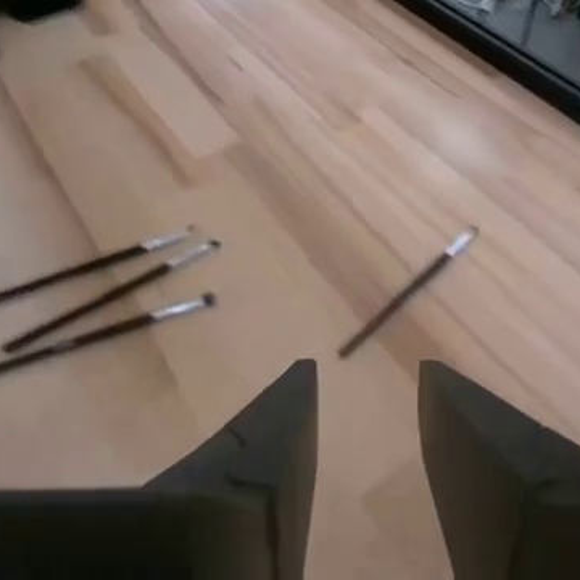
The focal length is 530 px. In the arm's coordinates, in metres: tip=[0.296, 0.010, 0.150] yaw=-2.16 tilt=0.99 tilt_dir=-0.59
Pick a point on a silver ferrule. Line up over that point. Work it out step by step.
Silver ferrule: pixel (458, 247)
Going straight down, the gripper lands at: (341, 542)
Gap right in the image ≈ 0.081 m
Gap up in the image ≈ 0.184 m
Image right, in the arm's axes = (cos(yaw), sin(yaw)) = (cos(-2.16), sin(-2.16)) = (-0.556, -0.831)
Image up, in the arm's axes = (-sin(yaw), cos(yaw)) = (0.831, -0.556)
Move = gap right × image right + gap up × image up = 0.081 × (-0.556, -0.831) + 0.184 × (0.831, -0.556) = (0.108, -0.170) m
Goal = tip + move = (0.296, 0.010) + (0.108, -0.170) = (0.404, -0.160) m
Distance to move = √(0.108² + (-0.170)²) = 0.201 m
Lined up before moving (within 0.02 m)? 0.201 ≥ 0.02, so no
